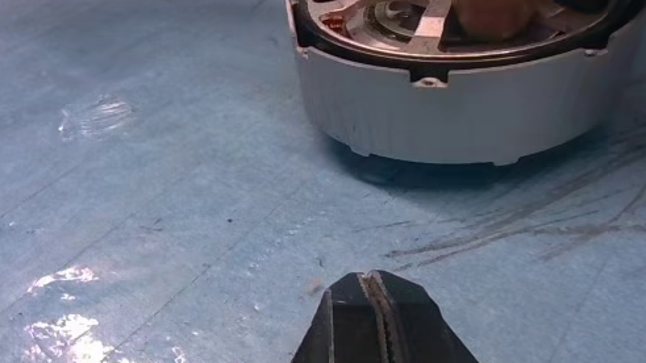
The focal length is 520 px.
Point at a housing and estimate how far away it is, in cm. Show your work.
Pixel: (472, 100)
Endpoints: (296, 67), (639, 43)
Size in the image = sqrt((639 - 296)^2 + (67 - 43)^2) = 344 px
True size: about 9.5 cm
Distance = focal length * true size / size in the image = 520 * 9.5 / 344 = 14.4 cm
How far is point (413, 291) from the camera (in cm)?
8.9
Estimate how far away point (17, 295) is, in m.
0.152
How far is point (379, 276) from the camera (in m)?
0.101
